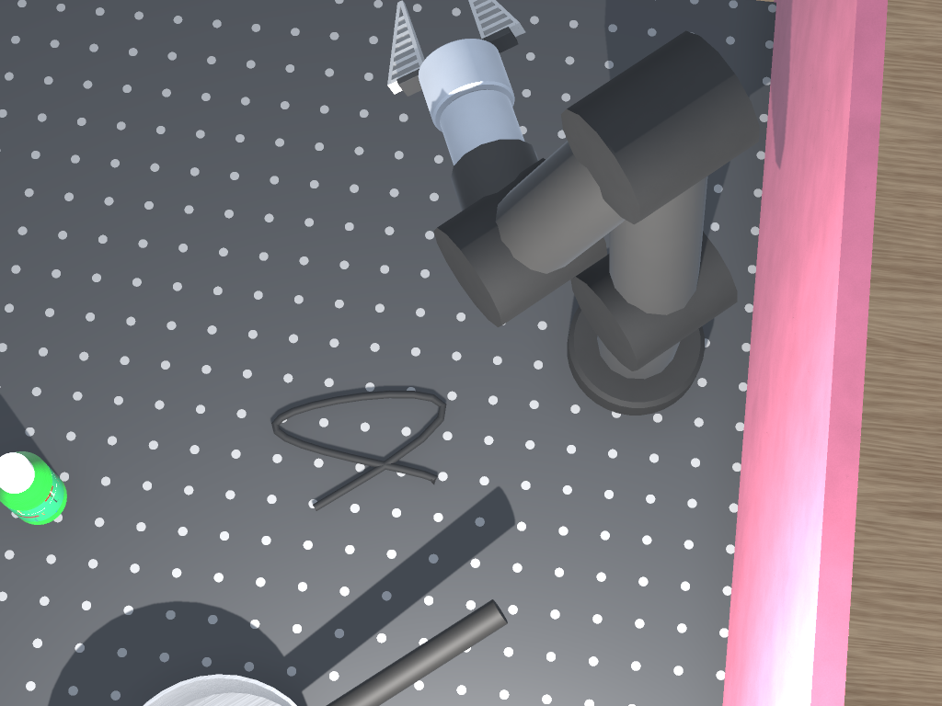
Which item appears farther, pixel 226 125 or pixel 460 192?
pixel 226 125

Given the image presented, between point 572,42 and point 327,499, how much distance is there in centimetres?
45.9

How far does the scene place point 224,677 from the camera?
5.165 feet

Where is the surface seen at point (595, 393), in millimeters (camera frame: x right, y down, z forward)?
(103, 34, 1699)

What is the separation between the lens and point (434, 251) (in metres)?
1.762

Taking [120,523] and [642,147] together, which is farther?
[120,523]

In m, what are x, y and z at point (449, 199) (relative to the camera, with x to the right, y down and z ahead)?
(-0.019, -0.132, 1.773)

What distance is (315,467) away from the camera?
1.713 metres

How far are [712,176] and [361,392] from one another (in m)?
0.357

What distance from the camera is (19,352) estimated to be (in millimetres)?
1736

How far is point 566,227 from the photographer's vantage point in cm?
139.3

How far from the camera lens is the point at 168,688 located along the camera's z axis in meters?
1.572

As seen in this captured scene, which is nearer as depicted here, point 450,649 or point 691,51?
point 691,51

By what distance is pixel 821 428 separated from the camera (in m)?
1.307

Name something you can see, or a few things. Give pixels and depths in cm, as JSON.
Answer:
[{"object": "bottle", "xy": [30, 488], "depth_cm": 161.4}]

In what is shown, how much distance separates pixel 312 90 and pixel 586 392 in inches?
14.20

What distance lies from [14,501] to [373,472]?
0.292 metres

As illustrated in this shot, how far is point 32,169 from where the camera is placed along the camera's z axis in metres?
1.777
